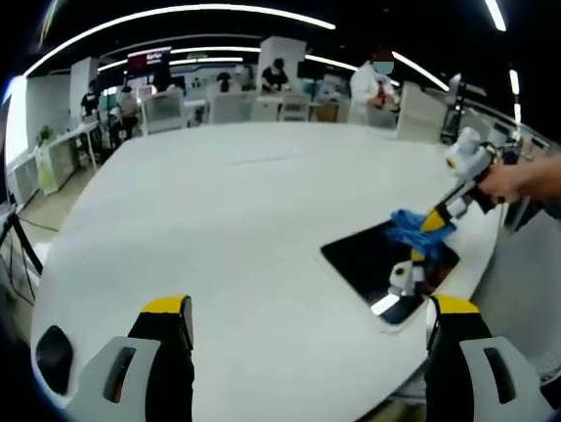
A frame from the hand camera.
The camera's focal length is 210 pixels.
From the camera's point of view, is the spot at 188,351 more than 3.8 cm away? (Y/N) Y.
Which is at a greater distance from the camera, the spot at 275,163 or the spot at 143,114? The spot at 143,114.
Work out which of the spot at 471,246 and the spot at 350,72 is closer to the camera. The spot at 471,246.
